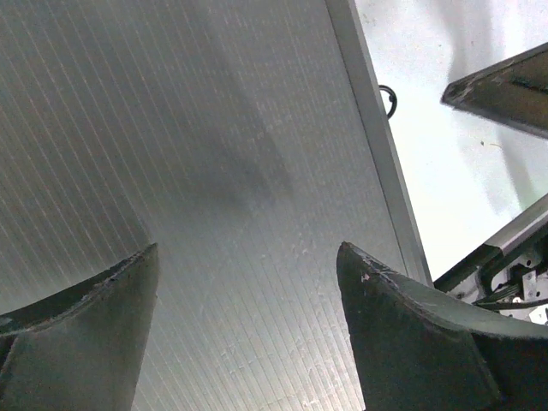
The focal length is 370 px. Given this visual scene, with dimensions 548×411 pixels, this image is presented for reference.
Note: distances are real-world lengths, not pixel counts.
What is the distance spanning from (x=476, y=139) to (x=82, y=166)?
12.89 inches

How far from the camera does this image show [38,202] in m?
0.128

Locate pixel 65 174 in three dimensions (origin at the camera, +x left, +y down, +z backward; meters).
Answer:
(0.076, -0.011, -0.129)

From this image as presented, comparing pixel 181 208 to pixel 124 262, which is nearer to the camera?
pixel 124 262

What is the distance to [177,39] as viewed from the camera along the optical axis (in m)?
0.136

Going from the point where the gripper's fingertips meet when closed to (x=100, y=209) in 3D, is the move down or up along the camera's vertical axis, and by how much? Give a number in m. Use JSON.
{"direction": "up", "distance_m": 0.018}

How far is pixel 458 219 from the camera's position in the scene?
1.134 ft

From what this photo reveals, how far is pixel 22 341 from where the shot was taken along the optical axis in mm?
59

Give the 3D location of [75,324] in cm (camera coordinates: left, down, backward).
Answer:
(4.3, 2.6, -7.7)

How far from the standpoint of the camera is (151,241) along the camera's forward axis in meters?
0.146

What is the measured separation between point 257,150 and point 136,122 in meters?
0.050

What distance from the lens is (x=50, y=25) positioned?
12.0 cm

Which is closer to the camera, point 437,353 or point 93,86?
point 437,353

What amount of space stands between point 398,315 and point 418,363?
12 mm

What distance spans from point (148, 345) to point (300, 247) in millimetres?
79

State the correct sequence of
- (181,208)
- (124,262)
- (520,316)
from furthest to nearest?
(520,316)
(181,208)
(124,262)

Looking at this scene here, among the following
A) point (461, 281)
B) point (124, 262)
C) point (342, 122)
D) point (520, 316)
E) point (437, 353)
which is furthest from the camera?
point (520, 316)

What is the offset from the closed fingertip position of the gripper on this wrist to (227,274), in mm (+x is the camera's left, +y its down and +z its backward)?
(9, 11, -13)

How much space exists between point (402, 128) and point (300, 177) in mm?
173

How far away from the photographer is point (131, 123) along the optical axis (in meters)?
0.135

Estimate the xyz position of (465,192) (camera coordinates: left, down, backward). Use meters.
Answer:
(-0.172, -0.012, -0.343)

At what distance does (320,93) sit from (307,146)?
2.4 cm

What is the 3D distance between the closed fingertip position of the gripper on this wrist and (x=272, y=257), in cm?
2.3

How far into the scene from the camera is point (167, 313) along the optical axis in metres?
0.154

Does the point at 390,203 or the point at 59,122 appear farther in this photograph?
the point at 390,203

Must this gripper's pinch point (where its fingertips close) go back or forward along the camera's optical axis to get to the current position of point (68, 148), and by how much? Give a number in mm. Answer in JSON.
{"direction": "back", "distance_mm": 21}

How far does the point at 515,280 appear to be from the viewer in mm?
373
